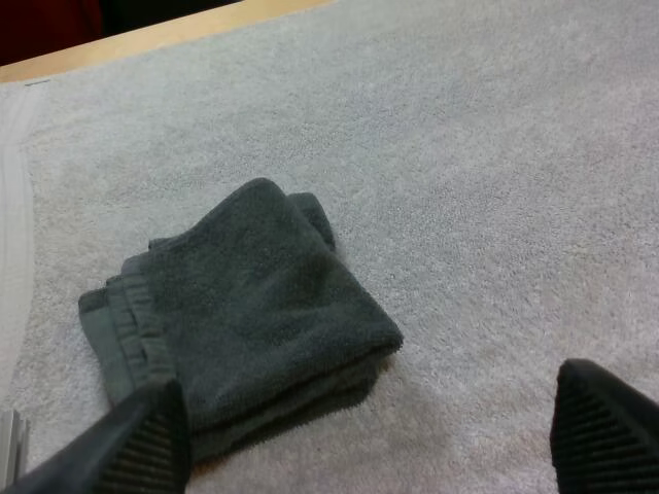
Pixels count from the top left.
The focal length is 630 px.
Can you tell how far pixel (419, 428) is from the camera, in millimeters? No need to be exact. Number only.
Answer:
336
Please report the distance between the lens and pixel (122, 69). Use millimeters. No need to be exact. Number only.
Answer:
627
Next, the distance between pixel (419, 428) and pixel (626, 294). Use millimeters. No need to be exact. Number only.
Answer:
148
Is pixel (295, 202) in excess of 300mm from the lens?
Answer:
Yes
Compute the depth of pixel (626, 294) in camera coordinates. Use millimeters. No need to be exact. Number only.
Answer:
372
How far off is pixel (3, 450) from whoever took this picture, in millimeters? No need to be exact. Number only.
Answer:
354
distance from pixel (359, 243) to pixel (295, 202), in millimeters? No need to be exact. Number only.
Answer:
53
